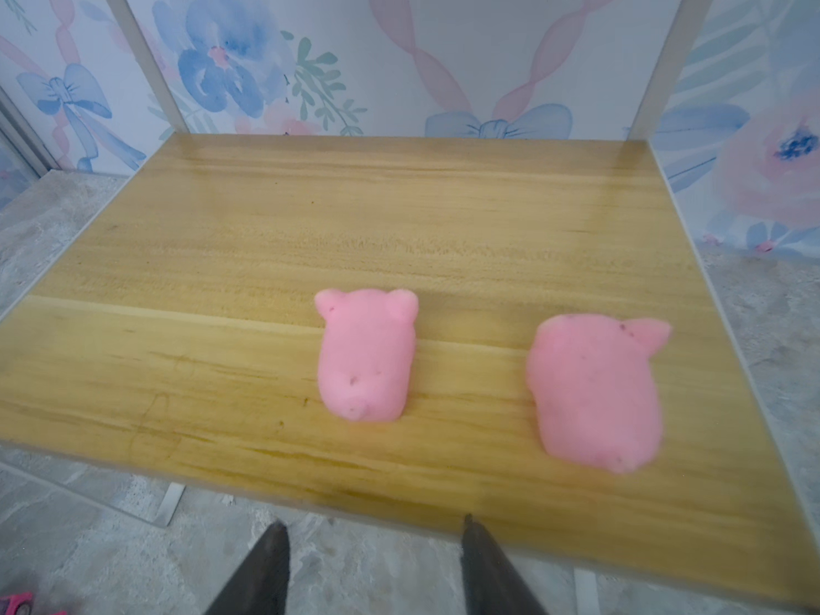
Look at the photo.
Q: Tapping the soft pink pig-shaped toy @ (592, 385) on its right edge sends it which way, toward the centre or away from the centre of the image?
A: Toward the centre
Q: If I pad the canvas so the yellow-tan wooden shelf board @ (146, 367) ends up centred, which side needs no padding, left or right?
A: Right
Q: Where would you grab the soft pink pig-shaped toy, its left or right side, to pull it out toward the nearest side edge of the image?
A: Right
